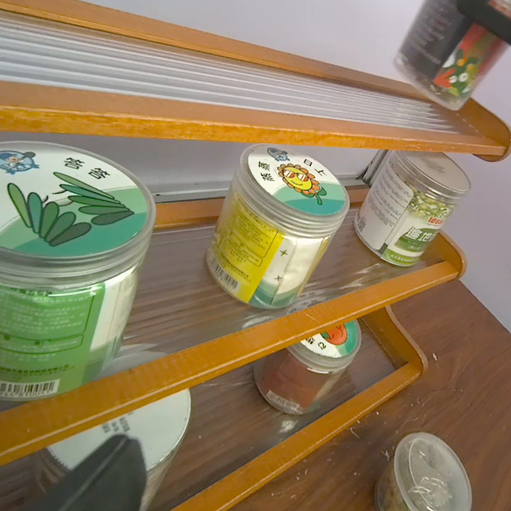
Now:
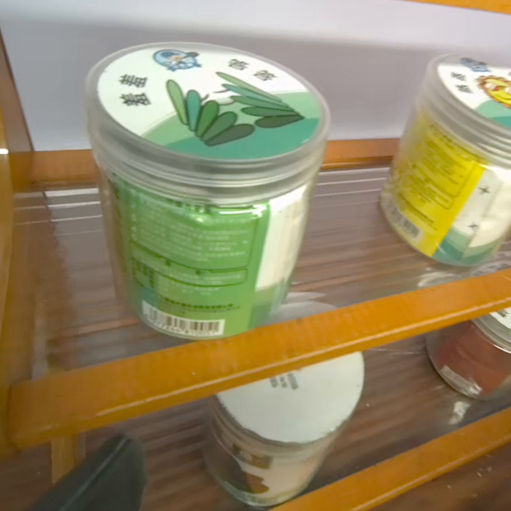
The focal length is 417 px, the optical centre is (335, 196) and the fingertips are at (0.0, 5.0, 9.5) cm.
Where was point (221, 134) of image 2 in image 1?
[62, 234]
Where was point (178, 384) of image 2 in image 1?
[12, 442]
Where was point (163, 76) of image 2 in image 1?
[3, 180]
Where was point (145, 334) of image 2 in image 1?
out of view
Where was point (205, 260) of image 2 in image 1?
[44, 332]
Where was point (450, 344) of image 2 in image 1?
[272, 371]
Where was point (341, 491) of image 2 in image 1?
out of view
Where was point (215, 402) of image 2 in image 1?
[44, 453]
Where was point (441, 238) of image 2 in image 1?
[255, 288]
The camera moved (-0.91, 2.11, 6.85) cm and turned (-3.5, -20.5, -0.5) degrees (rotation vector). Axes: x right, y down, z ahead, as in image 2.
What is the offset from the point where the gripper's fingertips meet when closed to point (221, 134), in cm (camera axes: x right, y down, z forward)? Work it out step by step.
Same point in image 1: (62, 234)
Lens distortion: small, but non-square pixels can throw off triangulation
Depth ≈ 14.2 cm
Right of the camera = (x − centre x) × depth ÷ focal length = (221 − 335) × 14.2 ÷ 417 = -3.9 cm
Down from the camera = (y − centre y) × depth ÷ focal length = (134 − 196) × 14.2 ÷ 417 = -2.1 cm
From the fingertips = (right, down, depth) − fingertips = (-3.9, -2.1, 14.2) − (0.0, 5.0, 9.5) = (-3.9, -7.1, 4.7) cm
Between the fingers? no
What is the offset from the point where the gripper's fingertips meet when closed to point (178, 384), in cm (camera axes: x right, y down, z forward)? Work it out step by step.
Same point in image 1: (12, 442)
Lens distortion: small
With the camera's turn undone = (12, 442) rotated by (3.5, 20.5, 0.5) degrees = (209, 369)
Parallax in x = 209 − 178 = 31 px
Pixels from centre = 209 − 335 = -126 px
Depth = (focal length × move right − pixels from centre × move ahead) ÷ parallax = (417 × (-0.91) − (-126) × 6.85) ÷ 31 = (-379.47 − (-863.1)) ÷ 31 = 483.63 ÷ 31 = 15.6 cm
Right of the camera ≈ -5.9 cm
Down from the camera ≈ 6.5 cm
From the fingertips = (right, down, depth) − fingertips = (-5.9, 6.5, 15.6) − (0.0, 5.0, 9.5) = (-5.9, 1.5, 6.1) cm
Between the fingers? no
